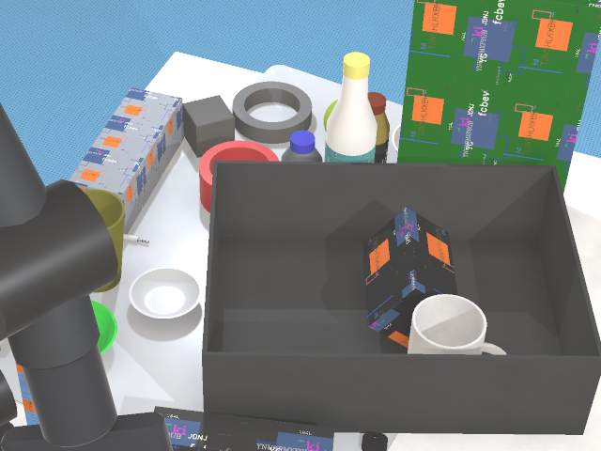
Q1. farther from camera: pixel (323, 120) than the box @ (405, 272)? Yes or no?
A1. yes

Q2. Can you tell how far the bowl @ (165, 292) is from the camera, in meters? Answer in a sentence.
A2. The estimated depth of the bowl @ (165, 292) from the camera is 1.45 m.

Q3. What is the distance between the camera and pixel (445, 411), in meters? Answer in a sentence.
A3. The camera is separated from pixel (445, 411) by 1.29 m.

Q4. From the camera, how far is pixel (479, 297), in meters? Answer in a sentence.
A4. From the viewpoint of this photo, pixel (479, 297) is 1.46 m away.

